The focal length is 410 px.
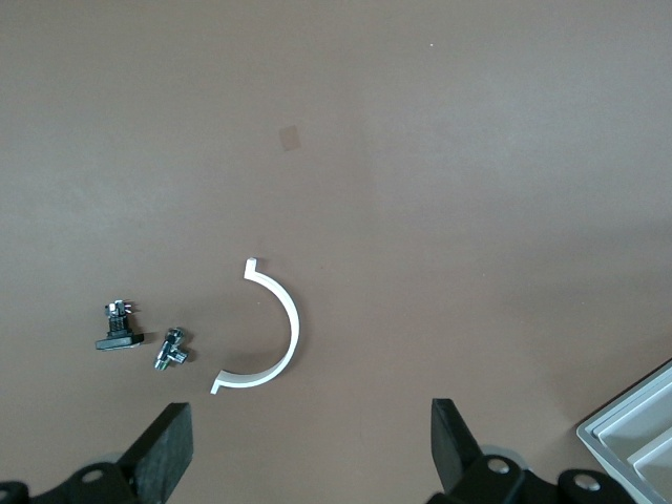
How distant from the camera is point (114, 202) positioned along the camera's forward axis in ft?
1.791

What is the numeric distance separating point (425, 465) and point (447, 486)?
51.3cm

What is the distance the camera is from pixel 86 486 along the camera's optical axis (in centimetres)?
9.9

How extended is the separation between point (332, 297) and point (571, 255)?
32.5 centimetres

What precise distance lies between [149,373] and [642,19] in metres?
0.794

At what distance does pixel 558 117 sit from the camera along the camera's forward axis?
518mm

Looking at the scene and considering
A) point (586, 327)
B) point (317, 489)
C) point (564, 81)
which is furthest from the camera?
point (317, 489)

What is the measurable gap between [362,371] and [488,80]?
1.372 ft

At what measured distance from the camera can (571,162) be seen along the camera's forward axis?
1.720 ft

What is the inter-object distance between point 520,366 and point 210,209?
0.474 meters

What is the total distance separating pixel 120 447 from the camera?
0.589m

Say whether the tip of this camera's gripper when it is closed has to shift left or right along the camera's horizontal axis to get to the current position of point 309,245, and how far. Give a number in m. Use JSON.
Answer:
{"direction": "left", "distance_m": 0.030}

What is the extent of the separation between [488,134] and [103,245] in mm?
536

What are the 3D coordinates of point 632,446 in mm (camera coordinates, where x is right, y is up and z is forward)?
(374, -243, 515)

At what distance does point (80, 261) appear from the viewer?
557 millimetres

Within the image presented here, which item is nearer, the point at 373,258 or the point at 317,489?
the point at 373,258

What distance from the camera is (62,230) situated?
1.811ft

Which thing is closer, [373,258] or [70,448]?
[373,258]

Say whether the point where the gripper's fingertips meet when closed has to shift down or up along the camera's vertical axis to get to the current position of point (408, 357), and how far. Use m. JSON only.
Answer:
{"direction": "down", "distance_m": 0.077}

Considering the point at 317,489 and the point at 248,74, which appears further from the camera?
the point at 317,489

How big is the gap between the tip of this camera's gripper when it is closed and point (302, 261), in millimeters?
391

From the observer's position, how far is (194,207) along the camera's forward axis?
544 mm

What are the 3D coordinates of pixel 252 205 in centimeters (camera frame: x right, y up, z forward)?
(-11.5, 6.8, 54.2)

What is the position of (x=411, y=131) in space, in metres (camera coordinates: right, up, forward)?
(0.093, 0.161, 0.525)

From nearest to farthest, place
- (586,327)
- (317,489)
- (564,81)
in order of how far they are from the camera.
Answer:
(564,81), (586,327), (317,489)

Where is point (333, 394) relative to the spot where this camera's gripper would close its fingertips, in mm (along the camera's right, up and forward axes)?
(2, -131, 407)

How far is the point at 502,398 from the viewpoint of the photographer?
0.566 metres
